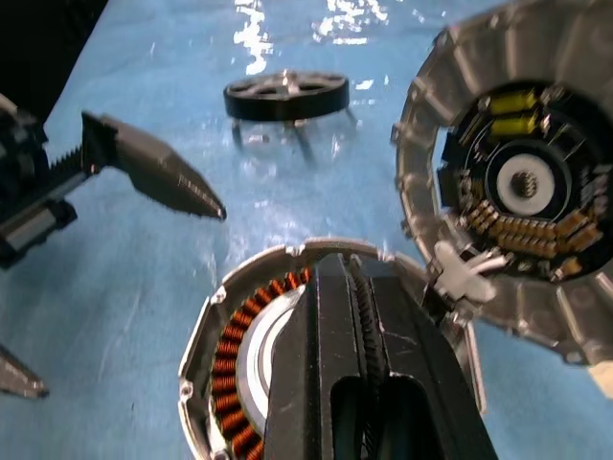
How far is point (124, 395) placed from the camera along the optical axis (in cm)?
15.2

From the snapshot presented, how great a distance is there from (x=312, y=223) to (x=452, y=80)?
11.2cm

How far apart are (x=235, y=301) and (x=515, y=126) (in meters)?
0.11

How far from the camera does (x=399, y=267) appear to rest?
14.5 centimetres

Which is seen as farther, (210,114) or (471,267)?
(210,114)

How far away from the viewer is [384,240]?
19.6 centimetres

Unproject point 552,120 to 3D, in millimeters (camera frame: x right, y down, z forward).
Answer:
(61, -27, 91)

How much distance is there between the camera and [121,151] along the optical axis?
15.1cm

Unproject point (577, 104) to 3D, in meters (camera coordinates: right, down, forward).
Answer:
(0.062, -0.029, 0.085)

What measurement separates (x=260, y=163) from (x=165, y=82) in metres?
0.16

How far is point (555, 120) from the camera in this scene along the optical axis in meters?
0.09

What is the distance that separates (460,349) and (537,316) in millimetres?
29

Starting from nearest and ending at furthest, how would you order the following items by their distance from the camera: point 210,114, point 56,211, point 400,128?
1. point 400,128
2. point 56,211
3. point 210,114

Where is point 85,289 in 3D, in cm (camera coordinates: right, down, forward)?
(-10.8, 2.9, 18.9)

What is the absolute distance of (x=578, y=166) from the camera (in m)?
0.09

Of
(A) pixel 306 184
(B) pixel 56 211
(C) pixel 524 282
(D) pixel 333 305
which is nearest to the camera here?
(D) pixel 333 305

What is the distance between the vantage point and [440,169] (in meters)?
0.13

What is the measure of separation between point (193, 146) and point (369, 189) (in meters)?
0.13

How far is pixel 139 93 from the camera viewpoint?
32.5 centimetres

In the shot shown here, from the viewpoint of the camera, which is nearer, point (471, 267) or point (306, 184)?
point (471, 267)

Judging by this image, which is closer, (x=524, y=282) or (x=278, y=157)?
(x=524, y=282)

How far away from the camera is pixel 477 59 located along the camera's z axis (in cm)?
9.9

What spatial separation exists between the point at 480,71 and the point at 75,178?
0.513ft
